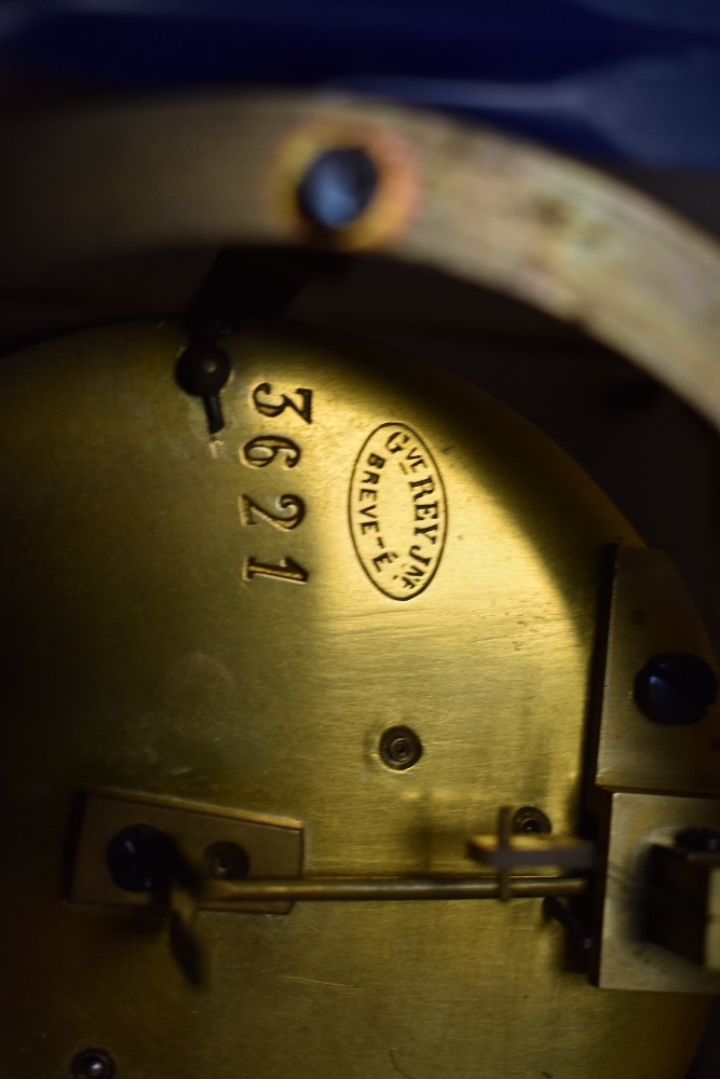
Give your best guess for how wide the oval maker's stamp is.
0.3 inches
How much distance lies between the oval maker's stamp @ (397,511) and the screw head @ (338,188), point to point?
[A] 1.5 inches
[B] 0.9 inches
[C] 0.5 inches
[A]
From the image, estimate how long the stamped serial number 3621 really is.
0.7 inches
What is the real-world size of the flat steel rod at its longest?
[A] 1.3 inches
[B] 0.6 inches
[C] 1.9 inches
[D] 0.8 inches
[A]
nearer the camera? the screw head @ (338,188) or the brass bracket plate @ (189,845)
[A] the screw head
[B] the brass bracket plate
[A]
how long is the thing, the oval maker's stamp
0.6 inches
